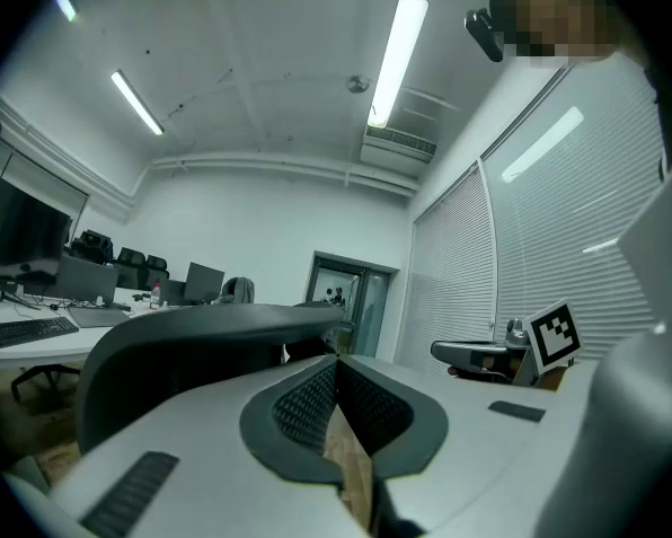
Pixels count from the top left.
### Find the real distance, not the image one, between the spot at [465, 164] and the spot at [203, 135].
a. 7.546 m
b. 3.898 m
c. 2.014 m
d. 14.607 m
b

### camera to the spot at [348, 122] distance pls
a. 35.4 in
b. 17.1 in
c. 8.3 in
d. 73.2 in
d

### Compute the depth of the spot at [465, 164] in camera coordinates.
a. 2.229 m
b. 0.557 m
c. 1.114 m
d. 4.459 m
c

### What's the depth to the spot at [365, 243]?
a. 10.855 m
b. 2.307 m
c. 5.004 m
b

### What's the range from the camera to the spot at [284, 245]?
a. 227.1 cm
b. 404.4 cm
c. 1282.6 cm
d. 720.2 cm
a

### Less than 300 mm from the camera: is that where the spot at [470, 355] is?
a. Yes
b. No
a

